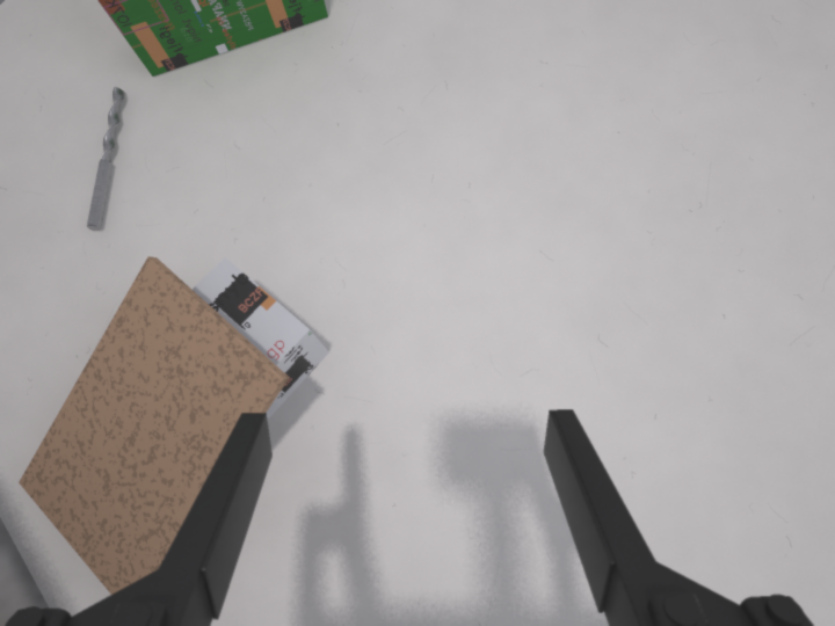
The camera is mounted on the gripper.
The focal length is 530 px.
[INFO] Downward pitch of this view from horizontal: 70 deg
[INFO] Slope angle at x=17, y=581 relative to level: 90 deg
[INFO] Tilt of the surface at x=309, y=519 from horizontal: 0 deg
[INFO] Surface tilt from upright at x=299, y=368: 0 deg
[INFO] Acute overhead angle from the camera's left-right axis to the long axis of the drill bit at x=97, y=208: 88 deg
